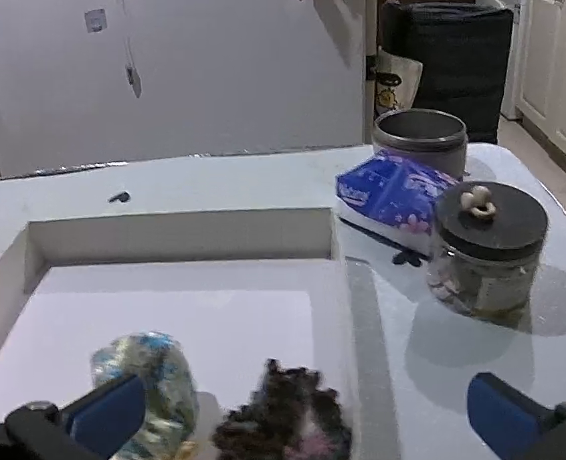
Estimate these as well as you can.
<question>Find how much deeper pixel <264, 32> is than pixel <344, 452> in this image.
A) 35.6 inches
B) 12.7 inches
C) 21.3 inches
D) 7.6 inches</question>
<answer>A</answer>
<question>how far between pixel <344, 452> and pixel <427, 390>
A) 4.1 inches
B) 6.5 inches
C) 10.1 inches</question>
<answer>A</answer>
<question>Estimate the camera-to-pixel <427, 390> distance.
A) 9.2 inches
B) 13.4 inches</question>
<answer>B</answer>
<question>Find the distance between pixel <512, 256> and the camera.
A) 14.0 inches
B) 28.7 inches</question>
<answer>A</answer>
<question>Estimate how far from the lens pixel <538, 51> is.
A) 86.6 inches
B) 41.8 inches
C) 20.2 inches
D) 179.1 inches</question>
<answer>A</answer>
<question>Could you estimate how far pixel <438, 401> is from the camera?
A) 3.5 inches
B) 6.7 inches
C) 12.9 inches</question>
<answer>C</answer>
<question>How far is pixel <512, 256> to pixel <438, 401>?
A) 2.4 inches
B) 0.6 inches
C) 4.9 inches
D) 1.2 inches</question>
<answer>C</answer>
